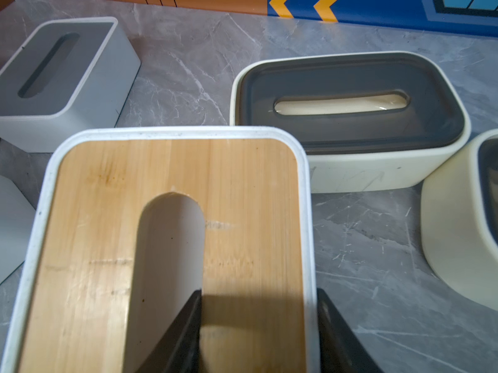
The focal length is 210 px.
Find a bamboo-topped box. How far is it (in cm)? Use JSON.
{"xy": [177, 168], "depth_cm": 10.6}
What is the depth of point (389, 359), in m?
0.164
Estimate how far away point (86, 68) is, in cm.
25.5
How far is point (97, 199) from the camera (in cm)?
10.3
